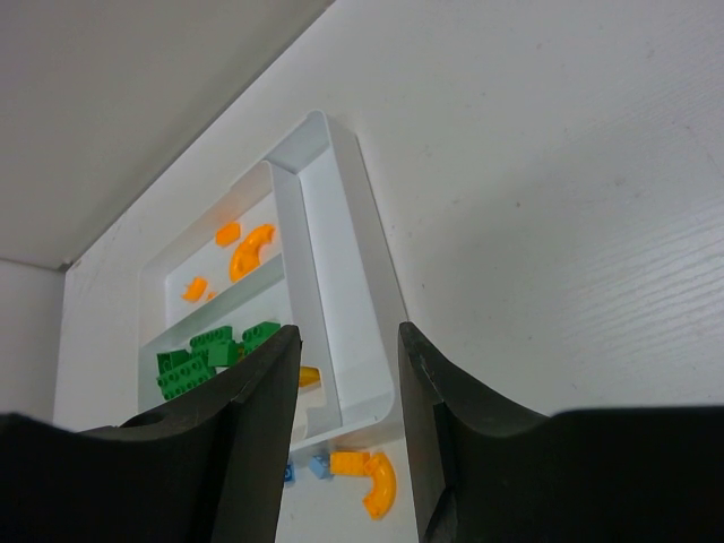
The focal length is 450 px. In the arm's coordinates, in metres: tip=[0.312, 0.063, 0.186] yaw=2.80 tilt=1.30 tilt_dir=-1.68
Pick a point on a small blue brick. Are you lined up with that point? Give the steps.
Small blue brick: pixel (320, 463)
Going straight down, the gripper lands at: (531, 377)
Offset right in the picture ≈ -0.163 m
Offset up in the picture ≈ -0.052 m
Picture right, in the arm's axes = (cos(yaw), sin(yaw)) = (cos(2.80), sin(2.80)) = (-0.942, 0.335)
Picture up, in the arm's axes = (-sin(yaw), cos(yaw)) = (-0.335, -0.942)
Move = offset right * picture right + offset up * picture up = -0.163 * (-0.942, 0.335) + (-0.052) * (-0.335, -0.942) = (0.171, -0.006) m
Target = tip + move = (0.312, 0.063) + (0.171, -0.006) = (0.483, 0.057) m
Length of the move = sqrt(0.171^2 + (-0.006)^2) = 0.171 m
Lined up (within 0.02 m)? 0.171 >= 0.02, so no
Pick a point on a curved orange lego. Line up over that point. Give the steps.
Curved orange lego: pixel (378, 502)
Going straight down, the gripper lands at: (531, 377)
Offset right in the picture ≈ -0.117 m
Offset up in the picture ≈ -0.077 m
Picture right, in the arm's axes = (cos(yaw), sin(yaw)) = (cos(2.80), sin(2.80)) = (-0.942, 0.335)
Picture up, in the arm's axes = (-sin(yaw), cos(yaw)) = (-0.335, -0.942)
Move = offset right * picture right + offset up * picture up = -0.117 * (-0.942, 0.335) + (-0.077) * (-0.335, -0.942) = (0.136, 0.033) m
Target = tip + move = (0.312, 0.063) + (0.136, 0.033) = (0.448, 0.096) m
Length of the move = sqrt(0.136^2 + 0.033^2) = 0.140 m
Lined up before the move (within 0.02 m)? 0.140 >= 0.02, so no
